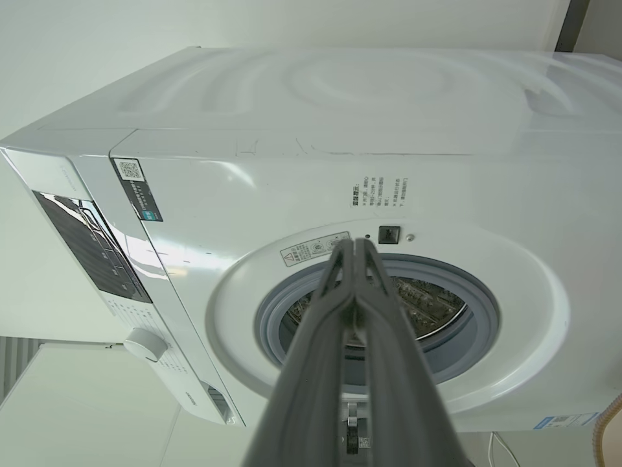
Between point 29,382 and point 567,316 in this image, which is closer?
point 567,316

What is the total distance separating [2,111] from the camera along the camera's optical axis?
2.895 ft

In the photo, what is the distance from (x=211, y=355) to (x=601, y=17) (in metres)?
0.967

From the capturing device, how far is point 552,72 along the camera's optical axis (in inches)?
18.52

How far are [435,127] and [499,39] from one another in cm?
59.3

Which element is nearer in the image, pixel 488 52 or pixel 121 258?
pixel 121 258

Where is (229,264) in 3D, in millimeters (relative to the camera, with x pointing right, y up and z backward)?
(-86, -33, -351)

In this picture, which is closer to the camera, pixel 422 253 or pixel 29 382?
pixel 422 253

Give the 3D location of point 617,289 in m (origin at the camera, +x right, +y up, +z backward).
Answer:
(0.351, -0.065, -0.321)

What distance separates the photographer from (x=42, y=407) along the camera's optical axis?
1250 millimetres

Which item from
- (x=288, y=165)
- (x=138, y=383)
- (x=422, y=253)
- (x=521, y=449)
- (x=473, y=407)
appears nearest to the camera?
(x=288, y=165)

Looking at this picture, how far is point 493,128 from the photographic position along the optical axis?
283 millimetres

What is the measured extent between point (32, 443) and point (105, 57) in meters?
1.265

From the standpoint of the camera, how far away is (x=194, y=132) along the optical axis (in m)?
0.304

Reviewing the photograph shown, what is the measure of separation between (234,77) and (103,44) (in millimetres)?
498

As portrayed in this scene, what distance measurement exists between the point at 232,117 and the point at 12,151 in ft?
0.632

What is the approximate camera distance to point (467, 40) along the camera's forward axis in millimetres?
678

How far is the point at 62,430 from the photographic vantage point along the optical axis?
118.0 cm

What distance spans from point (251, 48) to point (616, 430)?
35.38 inches

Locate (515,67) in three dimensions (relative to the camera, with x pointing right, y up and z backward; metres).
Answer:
(0.348, 0.286, -0.500)

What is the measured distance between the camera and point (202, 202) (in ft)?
0.992

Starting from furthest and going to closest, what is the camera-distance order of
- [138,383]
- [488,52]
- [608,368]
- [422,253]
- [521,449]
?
[138,383] > [521,449] > [488,52] > [608,368] > [422,253]

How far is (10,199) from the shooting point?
0.999 m
